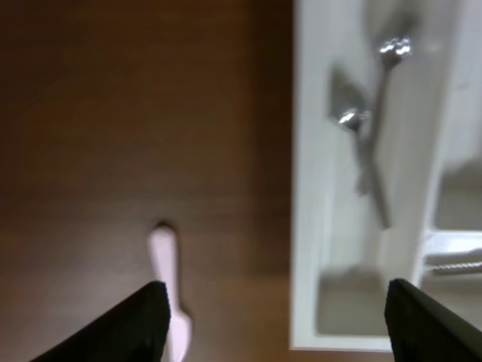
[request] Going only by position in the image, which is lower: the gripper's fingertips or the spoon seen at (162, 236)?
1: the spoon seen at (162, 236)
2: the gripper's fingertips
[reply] 2
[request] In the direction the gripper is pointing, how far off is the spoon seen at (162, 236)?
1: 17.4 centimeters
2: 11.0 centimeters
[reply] 1
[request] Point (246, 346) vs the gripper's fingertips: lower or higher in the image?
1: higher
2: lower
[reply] 2
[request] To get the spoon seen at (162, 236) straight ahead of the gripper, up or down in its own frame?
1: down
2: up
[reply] 1
